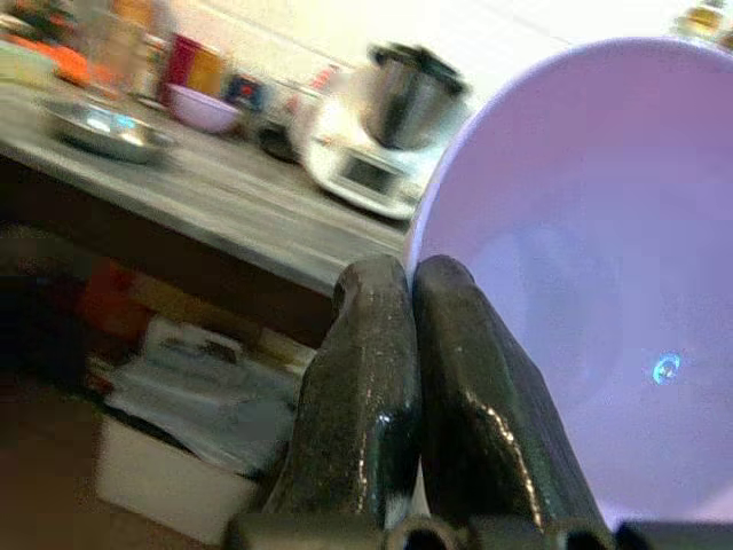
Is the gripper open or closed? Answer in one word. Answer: Closed
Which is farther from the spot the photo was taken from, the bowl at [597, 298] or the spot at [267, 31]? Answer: the spot at [267, 31]
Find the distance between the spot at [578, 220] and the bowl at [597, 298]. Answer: approximately 2.6cm
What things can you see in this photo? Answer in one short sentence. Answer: There are purple bowls, a shiny metal dish, a white kitchen appliance with a metal jug, a counter, a white bin and two dark gripper fingers.
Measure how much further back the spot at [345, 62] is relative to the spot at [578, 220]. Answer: approximately 94.4cm
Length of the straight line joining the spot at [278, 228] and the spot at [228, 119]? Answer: approximately 50.8cm
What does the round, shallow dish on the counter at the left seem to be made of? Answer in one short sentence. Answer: It seems to be made of shiny metal.
